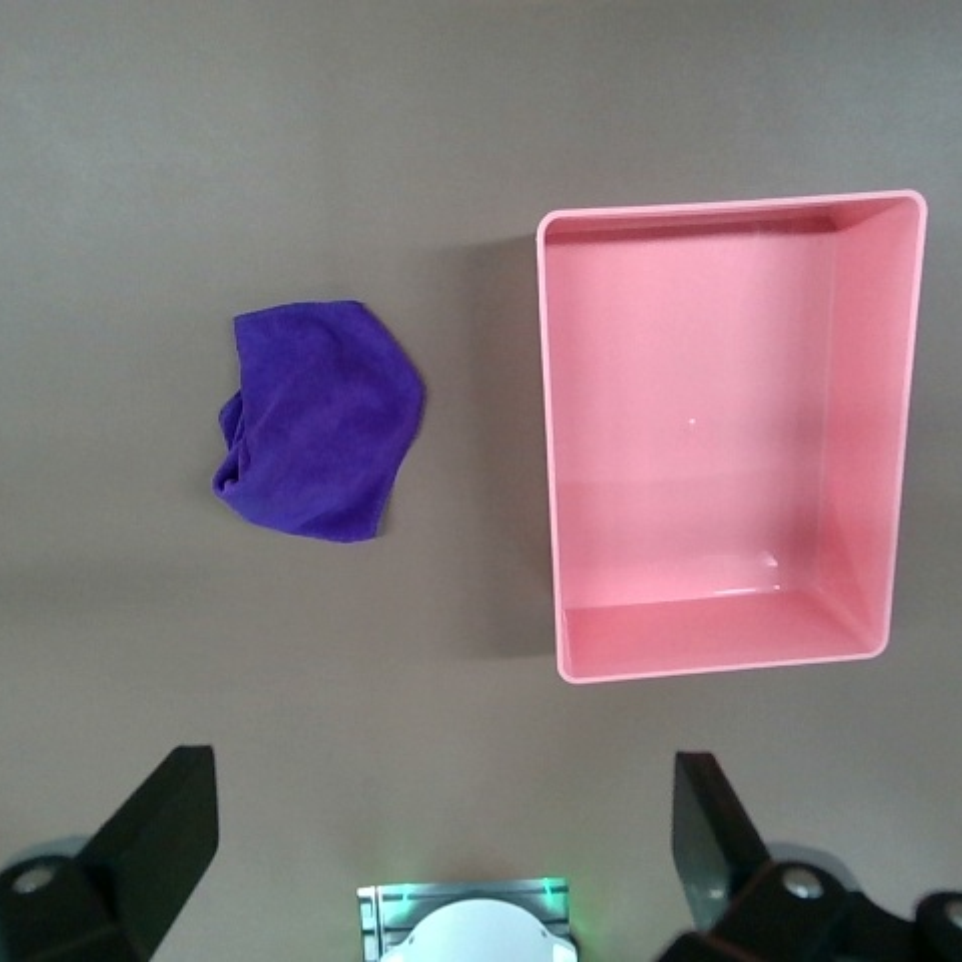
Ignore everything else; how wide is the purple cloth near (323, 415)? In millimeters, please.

140 millimeters or so.

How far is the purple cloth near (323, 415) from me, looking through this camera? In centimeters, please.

56.9 centimeters.

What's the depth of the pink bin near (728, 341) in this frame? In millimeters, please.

Roughly 584 millimeters from the viewpoint.

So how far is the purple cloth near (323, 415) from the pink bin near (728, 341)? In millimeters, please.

Just about 307 millimeters.

